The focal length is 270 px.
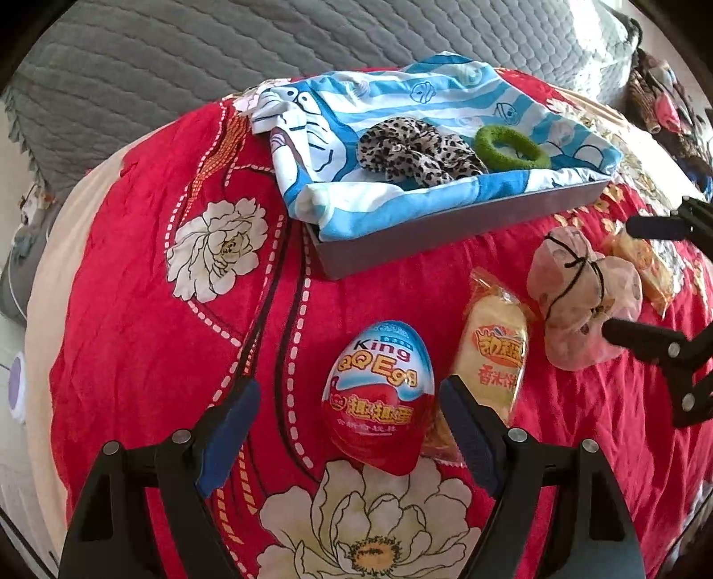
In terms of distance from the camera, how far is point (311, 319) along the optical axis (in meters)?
0.157

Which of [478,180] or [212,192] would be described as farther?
[212,192]

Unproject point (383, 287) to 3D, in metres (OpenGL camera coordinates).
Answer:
(0.019, 0.011, -0.167)

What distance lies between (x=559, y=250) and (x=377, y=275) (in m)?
0.118

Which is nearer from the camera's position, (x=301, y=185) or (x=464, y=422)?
(x=464, y=422)

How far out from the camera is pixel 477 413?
0.272 feet

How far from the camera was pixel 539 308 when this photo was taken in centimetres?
14.0

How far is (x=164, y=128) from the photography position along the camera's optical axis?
0.274 meters

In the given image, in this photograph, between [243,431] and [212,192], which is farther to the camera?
[212,192]

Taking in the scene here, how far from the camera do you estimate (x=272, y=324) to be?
152mm

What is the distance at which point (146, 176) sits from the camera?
0.219m

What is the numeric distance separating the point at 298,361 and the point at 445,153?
187 millimetres

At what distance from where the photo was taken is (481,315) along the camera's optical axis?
131 mm

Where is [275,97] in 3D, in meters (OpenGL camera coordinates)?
(-0.075, 0.203, -0.206)

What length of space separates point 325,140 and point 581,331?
0.856 ft

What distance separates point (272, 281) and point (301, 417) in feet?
0.269

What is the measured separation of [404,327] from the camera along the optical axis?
13.3 centimetres
